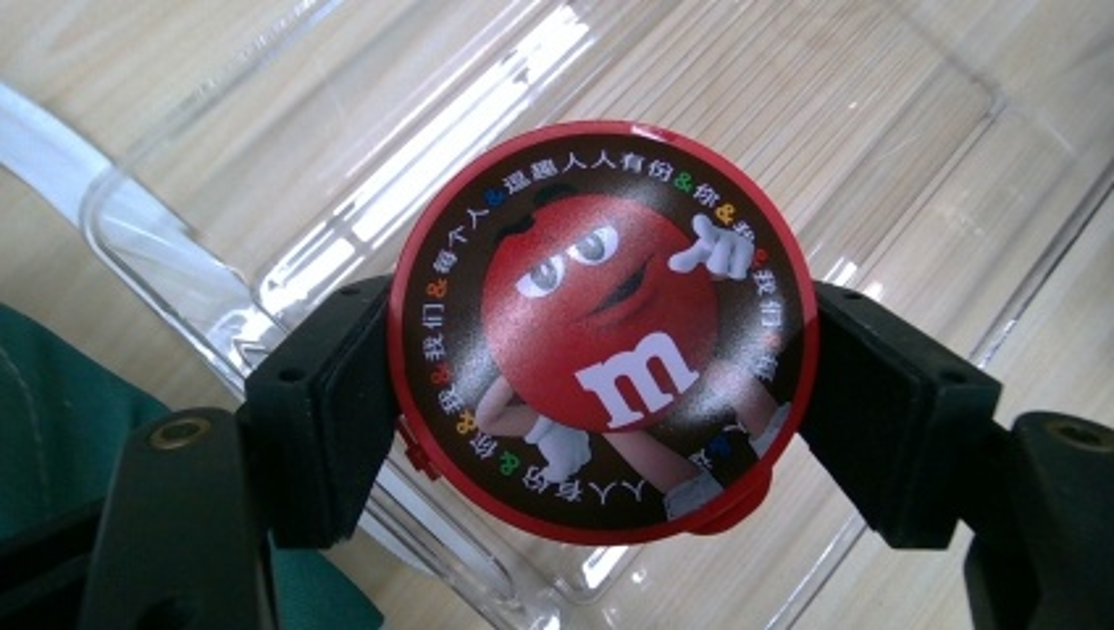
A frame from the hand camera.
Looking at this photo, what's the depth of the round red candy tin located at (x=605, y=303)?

7.5 cm

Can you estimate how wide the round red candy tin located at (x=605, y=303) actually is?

5.8 cm

